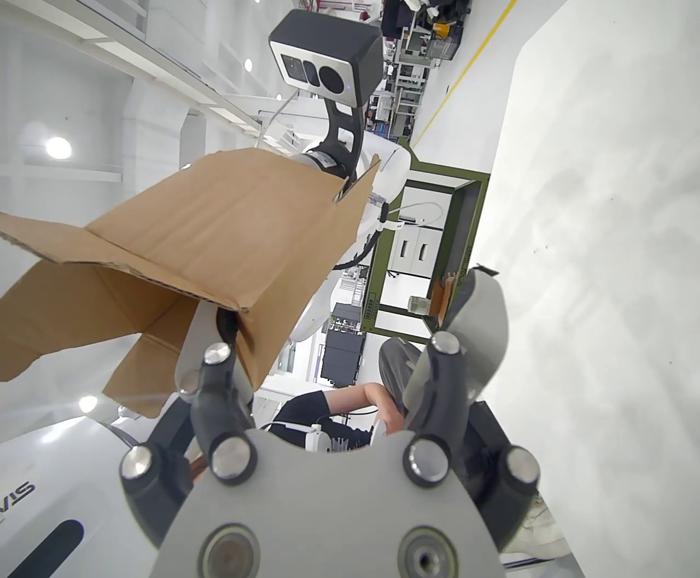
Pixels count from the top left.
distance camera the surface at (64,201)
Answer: 2.83 m
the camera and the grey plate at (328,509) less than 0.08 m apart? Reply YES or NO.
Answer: YES
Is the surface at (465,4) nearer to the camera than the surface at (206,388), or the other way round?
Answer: the surface at (206,388)
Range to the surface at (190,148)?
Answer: 3.88 m
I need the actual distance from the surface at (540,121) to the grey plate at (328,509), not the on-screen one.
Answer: 0.50 m
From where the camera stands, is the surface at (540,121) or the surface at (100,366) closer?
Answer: the surface at (540,121)
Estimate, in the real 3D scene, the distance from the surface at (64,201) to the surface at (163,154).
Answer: 1.30 m
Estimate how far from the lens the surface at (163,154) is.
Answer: 3.48 m
